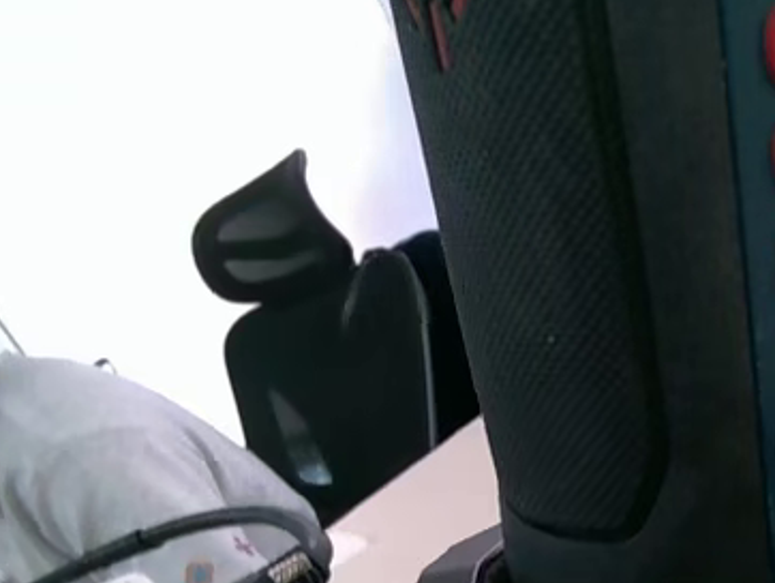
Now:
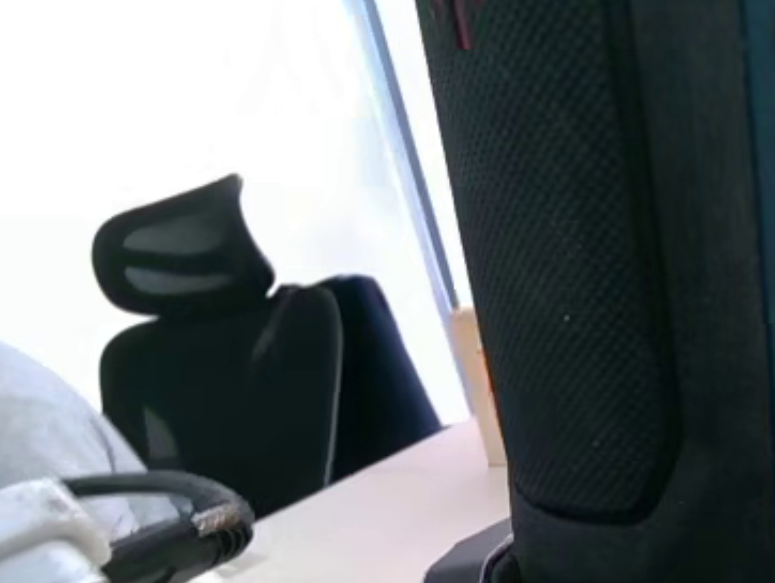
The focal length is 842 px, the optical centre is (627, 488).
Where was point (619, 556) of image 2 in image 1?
moved
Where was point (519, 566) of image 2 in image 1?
on the gripper
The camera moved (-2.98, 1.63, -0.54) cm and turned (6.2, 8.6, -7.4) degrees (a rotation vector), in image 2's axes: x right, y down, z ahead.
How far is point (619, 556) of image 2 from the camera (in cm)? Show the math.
In image 1: it moved, so can't triangulate
Depth: about 6.9 cm
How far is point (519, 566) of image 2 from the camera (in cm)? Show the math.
In image 1: it moves with the camera, so can't triangulate
Depth: about 7.9 cm
